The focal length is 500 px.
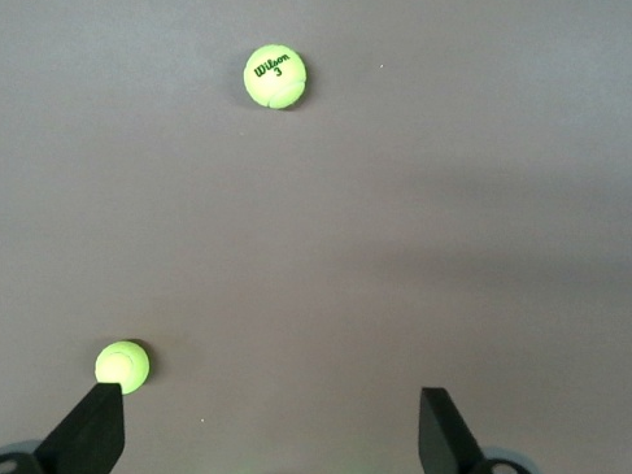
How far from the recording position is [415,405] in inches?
27.41

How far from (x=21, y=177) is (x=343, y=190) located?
411 millimetres

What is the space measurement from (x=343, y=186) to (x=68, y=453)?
1.720 feet

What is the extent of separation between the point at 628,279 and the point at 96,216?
0.683 meters

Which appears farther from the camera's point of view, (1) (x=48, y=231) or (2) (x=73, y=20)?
(1) (x=48, y=231)

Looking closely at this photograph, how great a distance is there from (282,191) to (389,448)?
393 millimetres

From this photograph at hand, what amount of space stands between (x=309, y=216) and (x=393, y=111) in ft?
0.535

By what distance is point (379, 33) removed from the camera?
22.60 inches

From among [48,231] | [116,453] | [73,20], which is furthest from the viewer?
[48,231]

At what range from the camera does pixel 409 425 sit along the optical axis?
704 millimetres

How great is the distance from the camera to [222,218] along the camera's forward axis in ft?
2.084

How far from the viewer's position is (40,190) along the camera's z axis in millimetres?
632

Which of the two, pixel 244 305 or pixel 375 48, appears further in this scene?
pixel 244 305

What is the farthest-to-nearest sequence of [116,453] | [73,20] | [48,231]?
1. [48,231]
2. [73,20]
3. [116,453]

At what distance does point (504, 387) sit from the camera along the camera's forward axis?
68.5 centimetres

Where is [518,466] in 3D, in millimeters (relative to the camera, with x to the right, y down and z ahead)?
(45, 51, 113)

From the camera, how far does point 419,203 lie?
624mm

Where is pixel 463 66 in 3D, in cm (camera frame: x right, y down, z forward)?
(17.1, -19.8, 58.1)

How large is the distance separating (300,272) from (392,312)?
0.431ft

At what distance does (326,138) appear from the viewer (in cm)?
60.6

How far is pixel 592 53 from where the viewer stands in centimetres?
57.5

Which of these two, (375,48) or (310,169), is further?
(310,169)

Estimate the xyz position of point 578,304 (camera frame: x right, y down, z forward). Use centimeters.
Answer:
(33.6, 8.6, 65.2)
